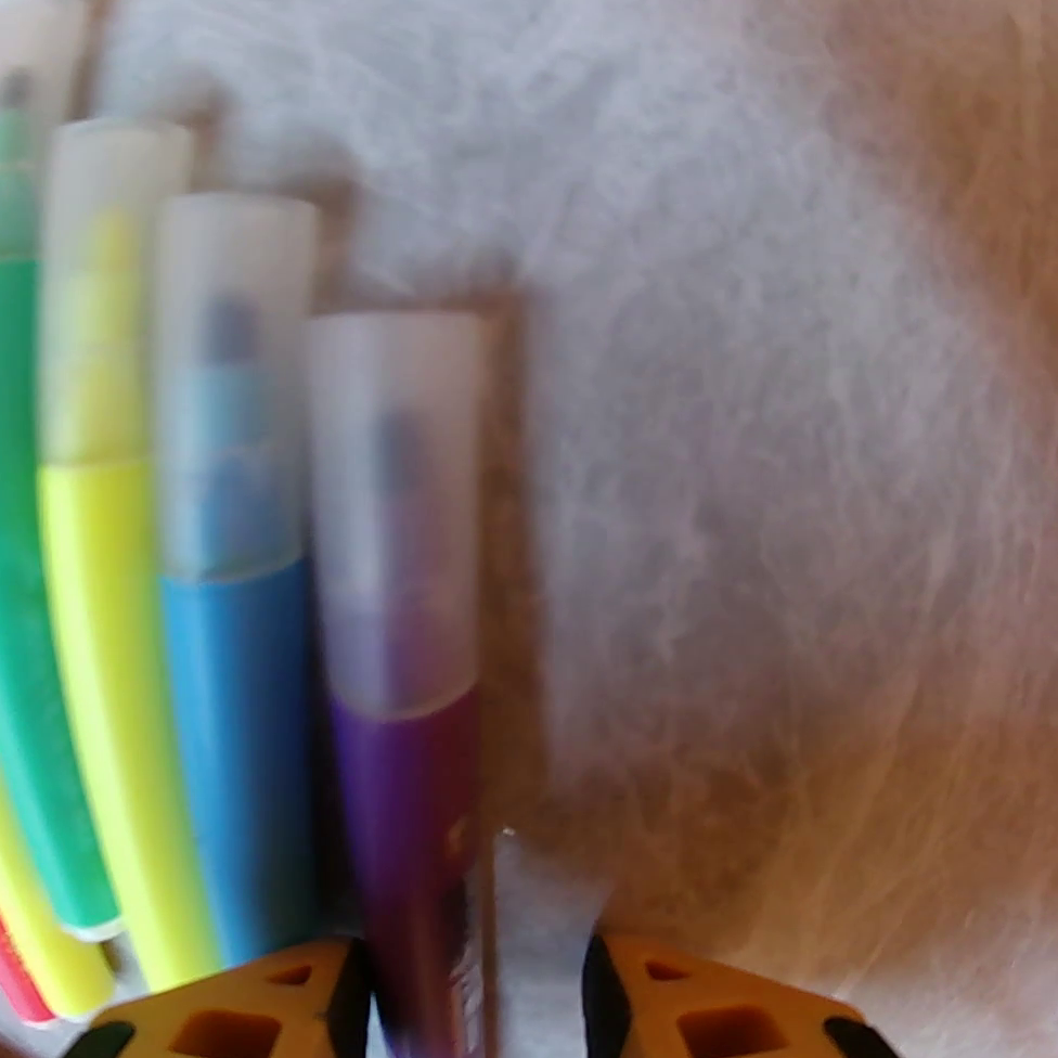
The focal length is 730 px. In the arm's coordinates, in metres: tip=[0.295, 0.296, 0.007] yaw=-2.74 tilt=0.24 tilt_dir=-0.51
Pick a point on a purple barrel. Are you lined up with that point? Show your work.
Purple barrel: pixel (407, 813)
Where the gripper would land: (472, 945)
Offset right in the image ≈ -0.006 m
Offset up in the image ≈ 0.030 m
Image right, in the arm's axes = (cos(yaw), sin(yaw)) = (cos(-2.74), sin(-2.74)) = (-0.920, -0.391)
Image up, in the arm's axes = (-sin(yaw), cos(yaw)) = (0.391, -0.920)
Move = offset right * image right + offset up * image up = -0.006 * (-0.920, -0.391) + 0.030 * (0.391, -0.920) = (0.017, -0.025) m
New position = tip + move = (0.295, 0.296) + (0.017, -0.025) = (0.312, 0.271) m
Length of the move = sqrt(0.017^2 + (-0.025)^2) = 0.030 m
Lined up (within 0.02 m)? 0.030 >= 0.02, so no
